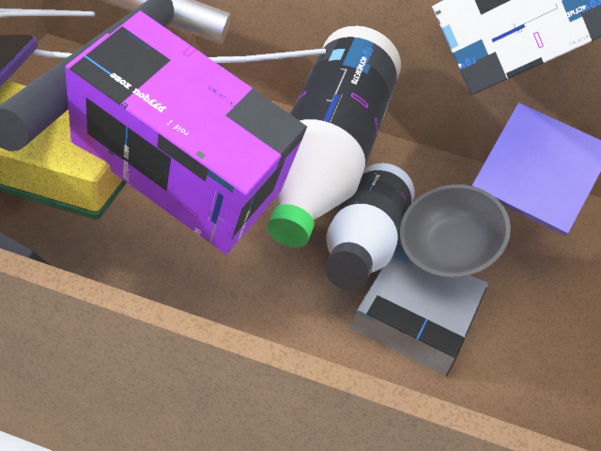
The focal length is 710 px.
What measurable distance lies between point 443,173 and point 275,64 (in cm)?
18.5

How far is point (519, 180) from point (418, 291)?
4.31 inches

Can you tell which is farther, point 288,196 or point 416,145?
point 416,145

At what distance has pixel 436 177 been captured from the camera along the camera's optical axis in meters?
0.641

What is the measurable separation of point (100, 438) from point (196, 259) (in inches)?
6.96

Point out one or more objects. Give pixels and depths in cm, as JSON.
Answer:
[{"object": "bowl", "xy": [454, 230], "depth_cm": 52.5}, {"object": "bottle", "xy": [368, 225], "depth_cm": 48.7}, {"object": "tile", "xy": [543, 168], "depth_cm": 51.8}]

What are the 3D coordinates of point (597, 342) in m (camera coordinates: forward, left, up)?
(0.535, -0.223, -0.088)

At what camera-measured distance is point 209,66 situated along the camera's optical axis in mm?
404

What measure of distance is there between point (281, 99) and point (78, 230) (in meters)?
0.244

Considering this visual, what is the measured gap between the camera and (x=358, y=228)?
1.592 feet

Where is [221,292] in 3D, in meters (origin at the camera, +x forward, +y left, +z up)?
(0.519, 0.059, -0.050)

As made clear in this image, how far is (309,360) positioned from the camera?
0.292 meters

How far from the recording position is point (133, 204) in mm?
568

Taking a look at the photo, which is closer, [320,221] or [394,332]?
[394,332]

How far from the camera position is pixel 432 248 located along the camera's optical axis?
522 mm

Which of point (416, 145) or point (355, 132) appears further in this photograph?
point (416, 145)

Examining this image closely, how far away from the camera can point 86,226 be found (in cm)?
54.5

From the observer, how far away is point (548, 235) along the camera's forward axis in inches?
23.95
